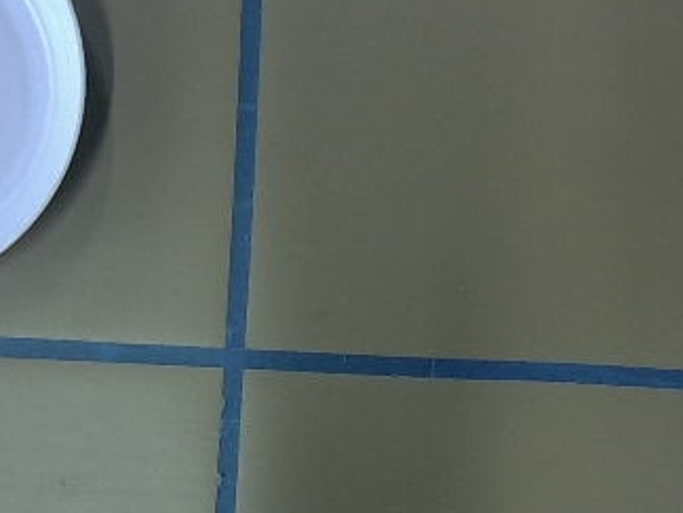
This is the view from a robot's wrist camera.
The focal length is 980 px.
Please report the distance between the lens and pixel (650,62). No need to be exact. Approx. 0.49 m
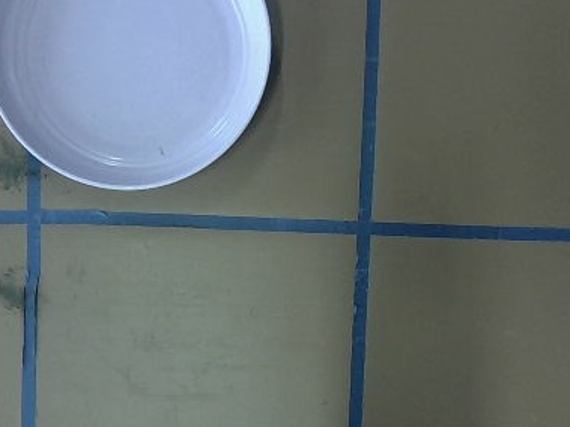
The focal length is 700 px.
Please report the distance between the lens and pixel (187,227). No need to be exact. Approx. 0.50 m
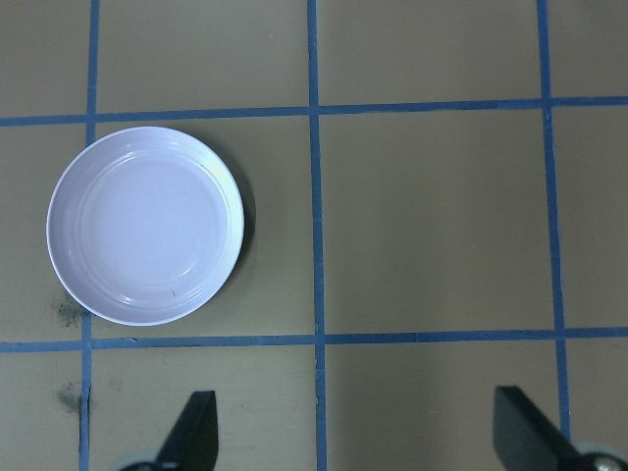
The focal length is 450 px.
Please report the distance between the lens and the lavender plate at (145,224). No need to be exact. Approx. 0.47 m
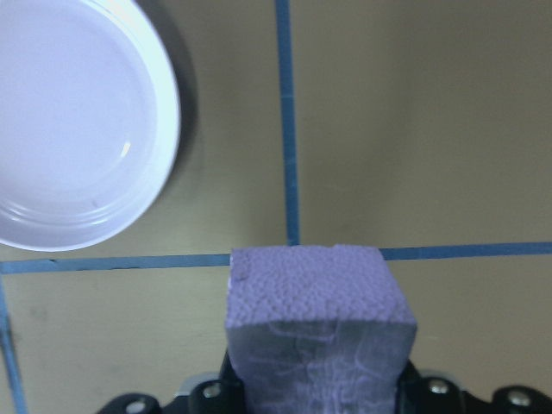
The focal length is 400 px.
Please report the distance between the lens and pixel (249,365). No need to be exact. Approx. 0.12 m
